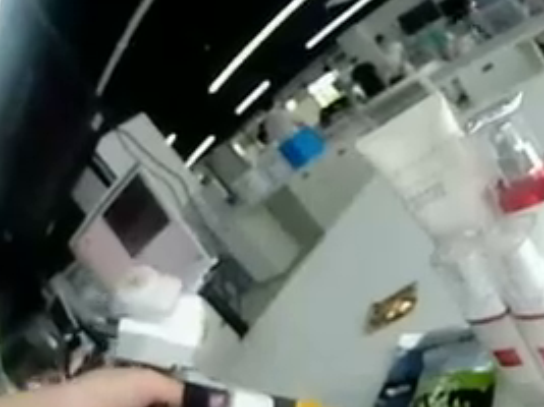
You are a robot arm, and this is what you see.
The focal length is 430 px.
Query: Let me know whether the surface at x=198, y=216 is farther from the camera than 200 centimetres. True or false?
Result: true
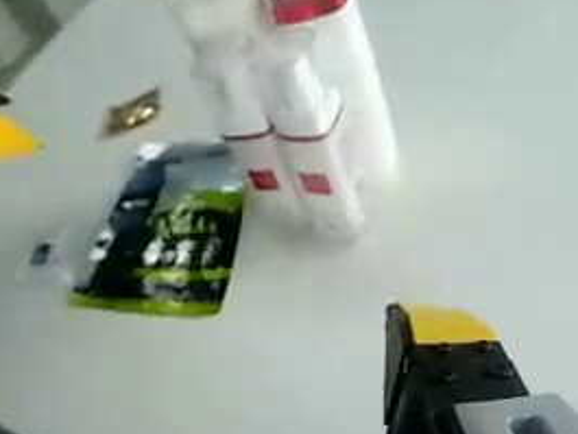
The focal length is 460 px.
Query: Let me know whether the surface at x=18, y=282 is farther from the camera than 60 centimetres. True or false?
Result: false
